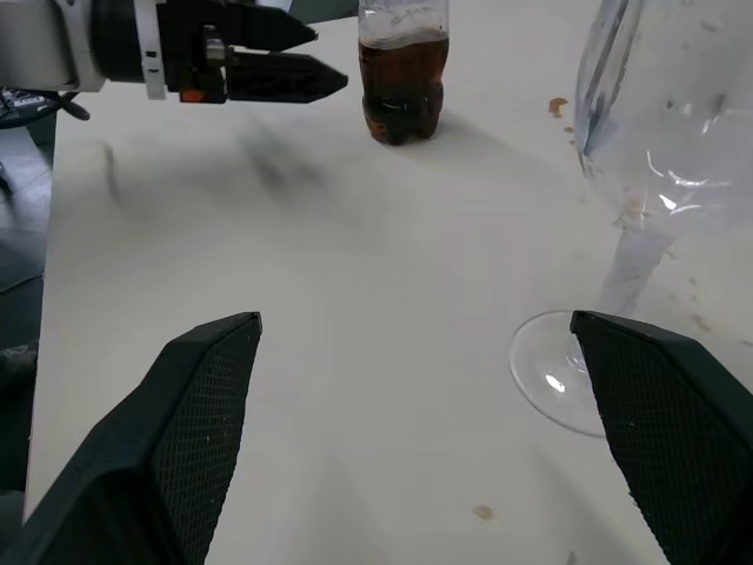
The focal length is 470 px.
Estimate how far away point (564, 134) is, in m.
0.353
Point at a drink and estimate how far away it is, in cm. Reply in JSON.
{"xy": [401, 67], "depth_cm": 31.9}
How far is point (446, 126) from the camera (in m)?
0.370
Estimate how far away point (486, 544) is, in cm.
14.7
